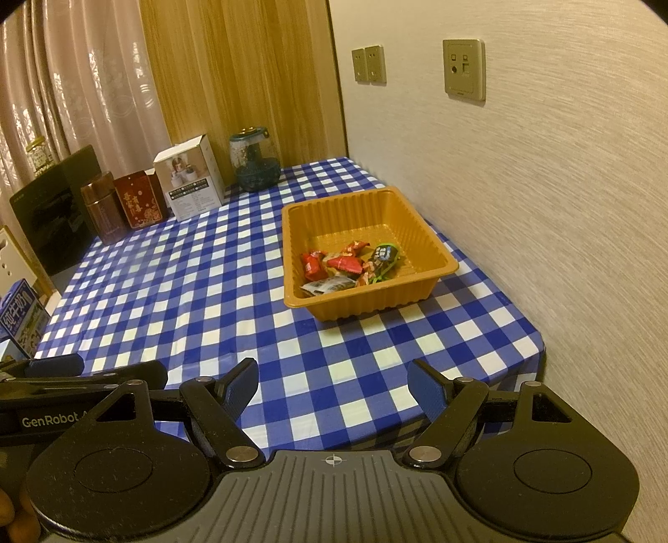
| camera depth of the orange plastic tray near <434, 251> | 40 cm |
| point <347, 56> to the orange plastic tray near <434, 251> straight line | 61 cm |
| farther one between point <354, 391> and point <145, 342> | Point <145, 342> |
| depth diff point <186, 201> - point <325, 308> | 35 cm |
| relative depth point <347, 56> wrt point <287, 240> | 18 cm |
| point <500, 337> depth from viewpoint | 35 cm |
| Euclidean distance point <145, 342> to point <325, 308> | 30 cm |
